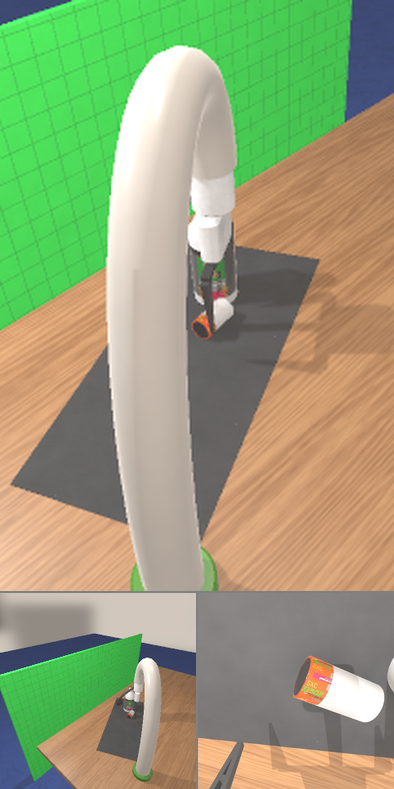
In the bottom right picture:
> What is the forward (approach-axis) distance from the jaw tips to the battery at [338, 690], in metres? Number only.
0.022
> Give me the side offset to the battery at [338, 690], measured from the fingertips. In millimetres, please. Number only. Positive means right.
10
